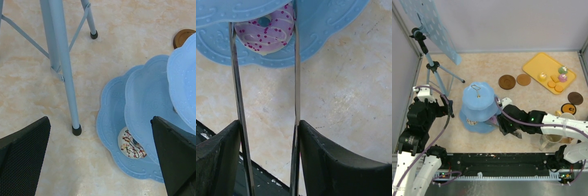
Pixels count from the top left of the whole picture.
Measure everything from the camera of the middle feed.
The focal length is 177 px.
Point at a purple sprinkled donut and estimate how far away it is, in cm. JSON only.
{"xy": [267, 30], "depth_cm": 16.8}
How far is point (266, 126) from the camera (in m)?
0.252
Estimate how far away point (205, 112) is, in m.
0.263
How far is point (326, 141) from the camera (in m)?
0.097
